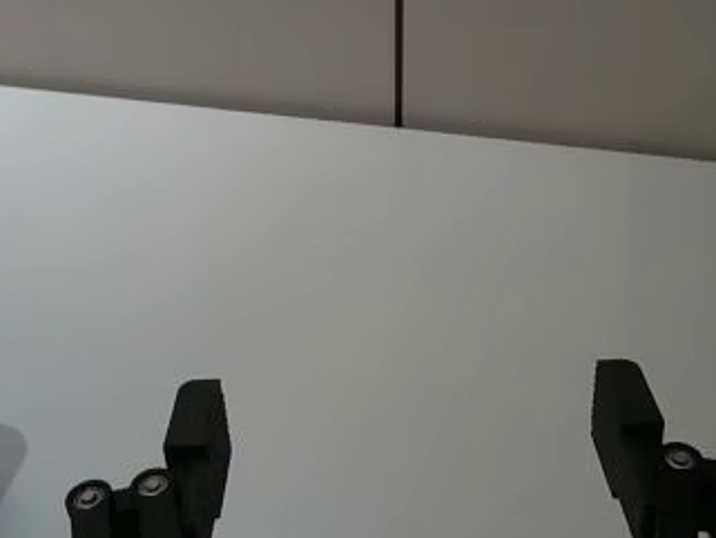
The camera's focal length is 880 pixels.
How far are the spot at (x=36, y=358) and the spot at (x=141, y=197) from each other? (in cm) 10.9 centimetres
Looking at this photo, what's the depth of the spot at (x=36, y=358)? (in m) 0.399 metres
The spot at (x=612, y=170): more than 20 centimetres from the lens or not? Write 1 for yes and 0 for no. 1
